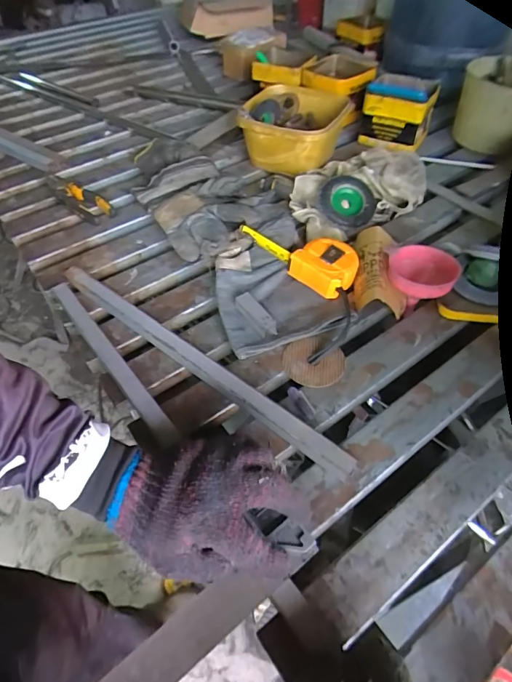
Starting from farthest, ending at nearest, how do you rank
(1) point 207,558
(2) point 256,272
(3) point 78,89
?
(3) point 78,89, (2) point 256,272, (1) point 207,558

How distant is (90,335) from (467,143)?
74.5cm

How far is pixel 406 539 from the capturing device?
1.207 ft

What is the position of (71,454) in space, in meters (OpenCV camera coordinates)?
(-0.143, 0.088, 0.324)

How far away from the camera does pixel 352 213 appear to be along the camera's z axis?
25.53 inches

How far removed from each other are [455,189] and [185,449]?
2.011 feet

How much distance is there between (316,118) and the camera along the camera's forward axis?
775mm

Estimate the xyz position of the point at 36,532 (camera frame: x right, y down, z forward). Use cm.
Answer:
(-62.3, 54.3, 118.3)

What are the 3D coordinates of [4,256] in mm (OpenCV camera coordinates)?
(-1153, -389, 1916)

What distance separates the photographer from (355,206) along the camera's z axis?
0.643m

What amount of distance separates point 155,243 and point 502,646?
0.604 metres

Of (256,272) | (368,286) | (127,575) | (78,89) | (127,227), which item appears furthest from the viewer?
(127,575)

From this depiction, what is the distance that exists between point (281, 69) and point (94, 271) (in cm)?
56.5

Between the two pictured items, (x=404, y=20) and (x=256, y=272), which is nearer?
(x=256, y=272)

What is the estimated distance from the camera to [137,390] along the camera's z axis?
45.2 cm

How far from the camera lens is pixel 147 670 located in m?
0.298

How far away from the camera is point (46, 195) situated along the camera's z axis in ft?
2.384

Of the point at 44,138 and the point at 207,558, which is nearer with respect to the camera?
the point at 207,558

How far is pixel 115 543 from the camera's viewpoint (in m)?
1.122

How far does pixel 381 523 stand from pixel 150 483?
0.208 m

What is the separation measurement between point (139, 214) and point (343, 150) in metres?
0.405

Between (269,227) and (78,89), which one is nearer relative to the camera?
(269,227)

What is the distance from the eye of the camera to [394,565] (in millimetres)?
355
